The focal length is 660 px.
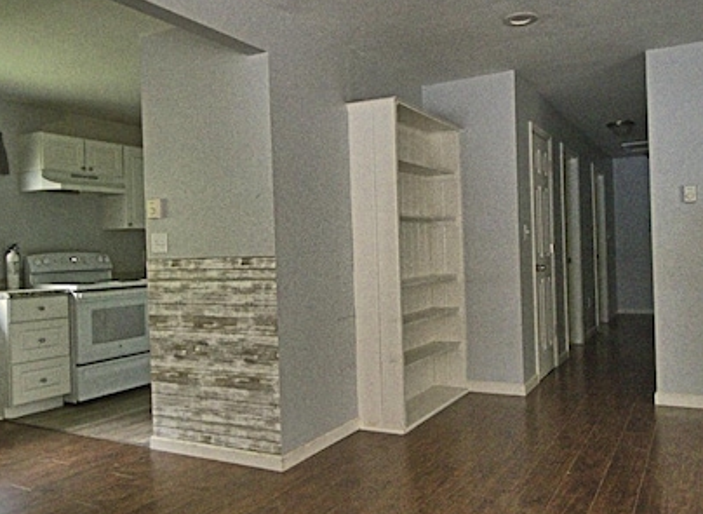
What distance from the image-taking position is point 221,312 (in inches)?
138

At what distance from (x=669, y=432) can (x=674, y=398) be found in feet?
2.29

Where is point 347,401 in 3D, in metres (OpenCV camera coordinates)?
(-0.03, 0.86, 3.97)

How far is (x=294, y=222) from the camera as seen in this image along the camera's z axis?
3.51 metres

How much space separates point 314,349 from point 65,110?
11.3 feet

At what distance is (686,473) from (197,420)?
2.44m

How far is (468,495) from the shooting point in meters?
2.99

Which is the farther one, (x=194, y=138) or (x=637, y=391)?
(x=637, y=391)

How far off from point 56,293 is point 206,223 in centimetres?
193

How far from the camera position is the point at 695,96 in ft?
14.4

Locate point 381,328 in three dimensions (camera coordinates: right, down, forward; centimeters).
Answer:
(18, 43, 399)

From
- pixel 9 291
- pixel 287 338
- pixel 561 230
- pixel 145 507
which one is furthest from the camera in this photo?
pixel 561 230

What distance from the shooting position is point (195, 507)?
9.50ft

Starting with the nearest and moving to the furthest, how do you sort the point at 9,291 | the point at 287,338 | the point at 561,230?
1. the point at 287,338
2. the point at 9,291
3. the point at 561,230

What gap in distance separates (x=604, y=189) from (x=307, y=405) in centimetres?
677

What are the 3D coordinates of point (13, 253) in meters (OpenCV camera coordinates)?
(-2.65, -0.03, 5.04)

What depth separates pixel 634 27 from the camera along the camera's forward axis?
395 cm

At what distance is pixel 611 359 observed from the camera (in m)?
6.24

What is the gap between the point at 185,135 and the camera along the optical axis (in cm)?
360

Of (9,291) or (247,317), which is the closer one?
(247,317)

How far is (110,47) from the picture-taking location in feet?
12.9

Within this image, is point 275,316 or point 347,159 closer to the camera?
point 275,316

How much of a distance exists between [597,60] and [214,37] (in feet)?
9.25
